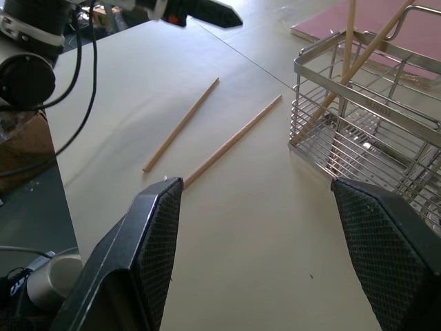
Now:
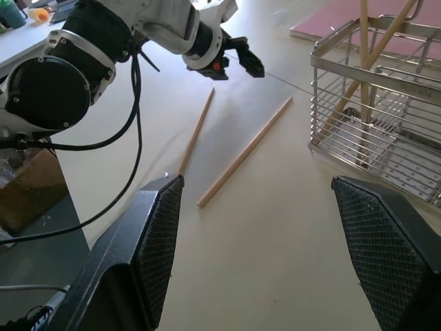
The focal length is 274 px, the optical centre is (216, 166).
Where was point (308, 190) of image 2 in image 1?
[280, 187]
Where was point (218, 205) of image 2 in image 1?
[196, 192]
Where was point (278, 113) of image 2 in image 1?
[266, 110]
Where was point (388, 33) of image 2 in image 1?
[368, 50]
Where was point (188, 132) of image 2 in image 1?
[177, 118]
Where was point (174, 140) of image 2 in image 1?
[163, 124]
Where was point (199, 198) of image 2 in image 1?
hidden
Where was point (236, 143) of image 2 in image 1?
[222, 134]
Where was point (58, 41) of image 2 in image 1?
moved
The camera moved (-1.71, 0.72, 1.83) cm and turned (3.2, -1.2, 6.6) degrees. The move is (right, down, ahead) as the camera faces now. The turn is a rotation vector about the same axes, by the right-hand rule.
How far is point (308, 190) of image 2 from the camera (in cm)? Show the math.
Same point in image 1: (280, 187)
Lens distortion: small
Corrected for the turn = (280, 187) rotated by (-3.2, 1.2, -6.6) degrees = (289, 195)
Parallax in x = 289 − 308 = -19 px
Pixels from centre = 289 − 216 = 73 px
Depth = (focal length × move right − pixels from centre × move ahead) / parallax = (274 × (-1.71) − 73 × 1.83) / (-19) = (-468.54 − 133.59) / (-19) = -602.13 / (-19) = 31.7 cm
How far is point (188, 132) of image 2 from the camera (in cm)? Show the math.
Same point in image 1: (177, 118)
Lens distortion: small
Corrected for the turn = (177, 118) rotated by (-3.2, 1.2, -6.6) degrees = (179, 138)
Parallax in x = 179 − 188 = -9 px, too small to triangulate
Depth ≈ 44.8 cm
